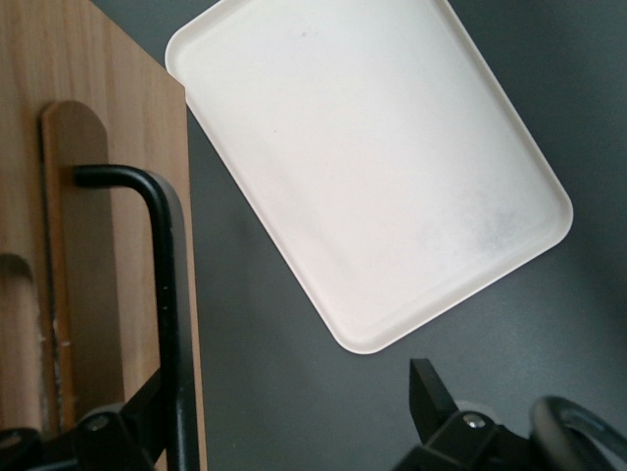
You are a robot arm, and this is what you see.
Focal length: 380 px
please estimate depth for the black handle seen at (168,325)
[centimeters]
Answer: Its depth is about 12 centimeters.
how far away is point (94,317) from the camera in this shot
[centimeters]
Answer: Roughly 14 centimeters.
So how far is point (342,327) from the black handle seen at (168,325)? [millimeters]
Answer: Straight line: 289 millimeters.
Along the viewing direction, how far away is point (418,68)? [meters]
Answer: About 0.37 meters from the camera.
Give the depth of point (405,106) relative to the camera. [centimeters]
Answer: Depth: 38 centimeters.
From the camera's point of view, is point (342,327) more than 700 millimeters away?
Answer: no
